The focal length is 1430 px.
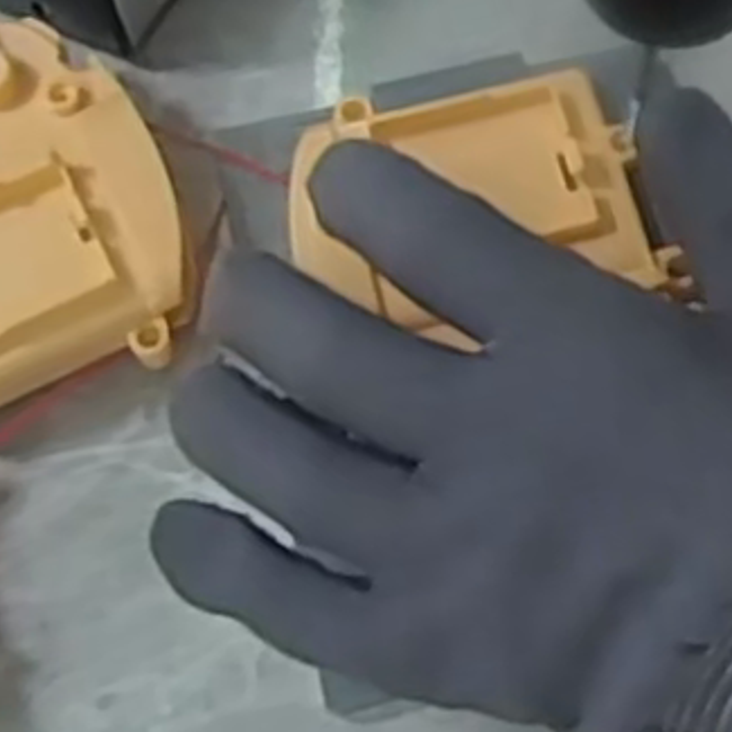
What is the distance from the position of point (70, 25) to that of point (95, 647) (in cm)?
15.3

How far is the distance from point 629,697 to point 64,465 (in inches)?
5.95

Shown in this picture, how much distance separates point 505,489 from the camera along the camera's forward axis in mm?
229

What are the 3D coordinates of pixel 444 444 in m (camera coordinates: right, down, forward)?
(0.013, 0.013, 0.234)

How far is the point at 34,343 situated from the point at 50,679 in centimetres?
7.1

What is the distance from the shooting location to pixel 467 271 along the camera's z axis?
238 millimetres

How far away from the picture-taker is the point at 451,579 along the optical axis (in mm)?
234

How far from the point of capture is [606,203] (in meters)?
0.280

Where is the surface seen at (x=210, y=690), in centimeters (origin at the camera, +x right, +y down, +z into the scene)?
(-3.2, 6.8, 31.4)

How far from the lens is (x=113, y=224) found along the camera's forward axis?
0.320 meters

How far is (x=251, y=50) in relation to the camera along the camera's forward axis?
14.47 inches

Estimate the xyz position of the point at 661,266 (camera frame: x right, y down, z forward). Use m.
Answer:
(0.057, -0.019, 0.273)

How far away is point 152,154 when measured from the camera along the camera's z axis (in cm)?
32.7

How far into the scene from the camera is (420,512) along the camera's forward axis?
237 mm

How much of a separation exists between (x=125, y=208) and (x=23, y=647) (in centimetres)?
9.6

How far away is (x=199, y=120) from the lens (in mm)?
364

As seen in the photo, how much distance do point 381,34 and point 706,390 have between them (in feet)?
0.567
